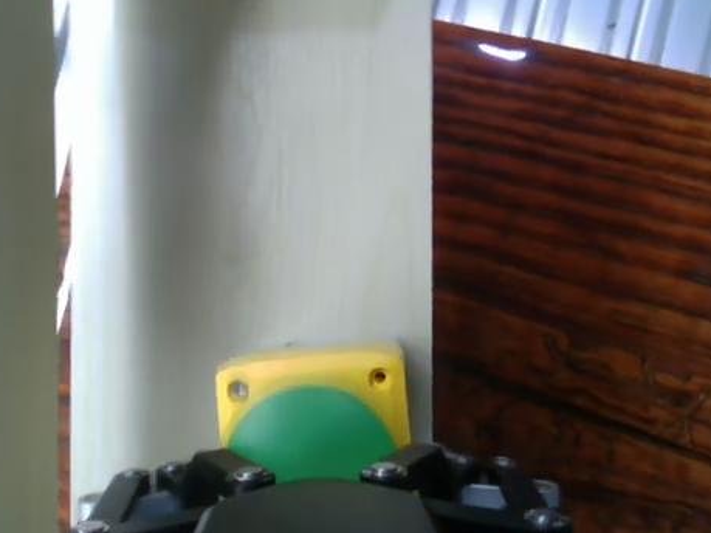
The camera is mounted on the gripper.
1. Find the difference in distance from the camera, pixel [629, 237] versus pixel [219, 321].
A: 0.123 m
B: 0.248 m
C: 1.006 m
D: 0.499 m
B: 0.248 m
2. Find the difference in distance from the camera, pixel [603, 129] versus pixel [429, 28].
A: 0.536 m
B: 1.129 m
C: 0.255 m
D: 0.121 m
C: 0.255 m
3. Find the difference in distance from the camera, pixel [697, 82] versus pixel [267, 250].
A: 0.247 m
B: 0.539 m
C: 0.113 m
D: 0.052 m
A: 0.247 m
